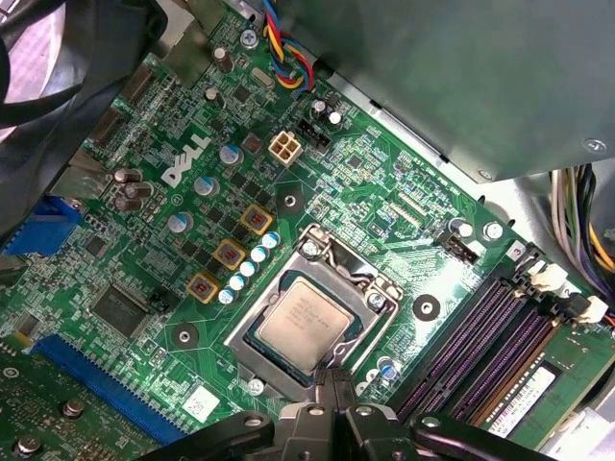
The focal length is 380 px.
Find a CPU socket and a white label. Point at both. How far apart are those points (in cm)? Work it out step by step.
CPU socket: pixel (328, 297), depth ≈ 16.1 cm
White label: pixel (199, 405), depth ≈ 16.8 cm
Gap in the image plane ≈ 7.5 cm
Depth gap = 16.8 − 16.1 = 0.7 cm
Straight-line distance = √(gap in the image plane² + depth gap²) = √(7.5² + 0.7²) = 7.5 cm
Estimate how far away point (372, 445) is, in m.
0.089
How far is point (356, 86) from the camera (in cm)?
17.0
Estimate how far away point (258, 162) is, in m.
0.164
